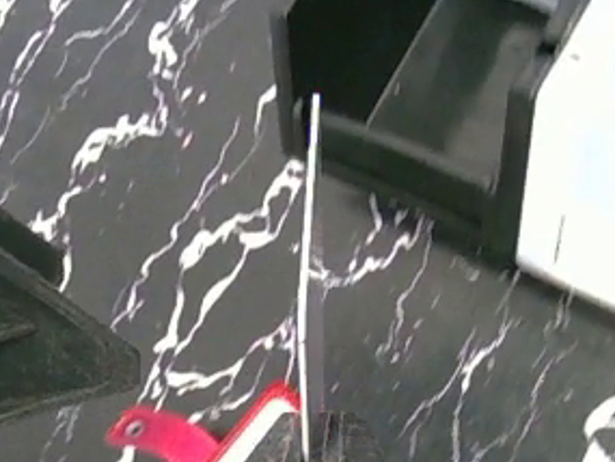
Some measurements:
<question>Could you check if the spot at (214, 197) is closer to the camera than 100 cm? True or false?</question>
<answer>true</answer>
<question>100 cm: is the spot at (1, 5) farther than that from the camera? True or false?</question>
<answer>false</answer>
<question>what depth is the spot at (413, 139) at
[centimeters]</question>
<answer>The camera is 37.8 cm from the spot at (413, 139).</answer>
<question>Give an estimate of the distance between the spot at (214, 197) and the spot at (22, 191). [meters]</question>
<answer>That's roughly 0.141 m.</answer>
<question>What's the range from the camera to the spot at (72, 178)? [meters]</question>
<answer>Approximately 0.487 m.</answer>
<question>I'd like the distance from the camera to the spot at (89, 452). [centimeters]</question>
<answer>The spot at (89, 452) sits about 40.9 cm away.</answer>
